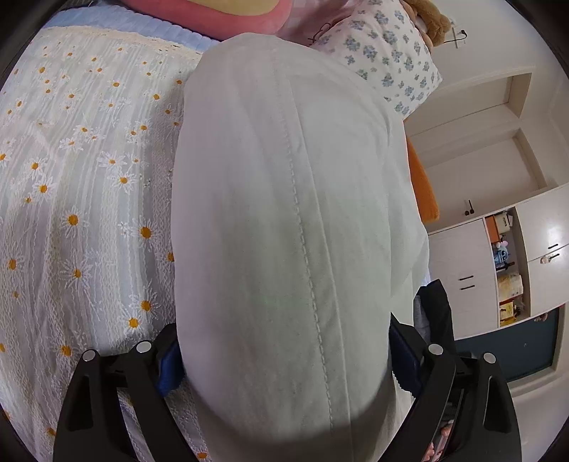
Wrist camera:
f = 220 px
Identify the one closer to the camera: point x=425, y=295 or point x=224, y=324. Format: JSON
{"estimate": "point x=224, y=324"}
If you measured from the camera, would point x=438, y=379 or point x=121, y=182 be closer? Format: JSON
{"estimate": "point x=438, y=379"}
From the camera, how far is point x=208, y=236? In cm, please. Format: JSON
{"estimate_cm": 7.5}
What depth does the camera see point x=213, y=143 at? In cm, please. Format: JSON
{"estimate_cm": 8.2}
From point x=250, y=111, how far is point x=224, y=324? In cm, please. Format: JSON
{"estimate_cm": 8.8}
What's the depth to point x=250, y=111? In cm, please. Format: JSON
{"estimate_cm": 8.4}
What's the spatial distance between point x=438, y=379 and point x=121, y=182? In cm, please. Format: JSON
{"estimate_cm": 16.6}
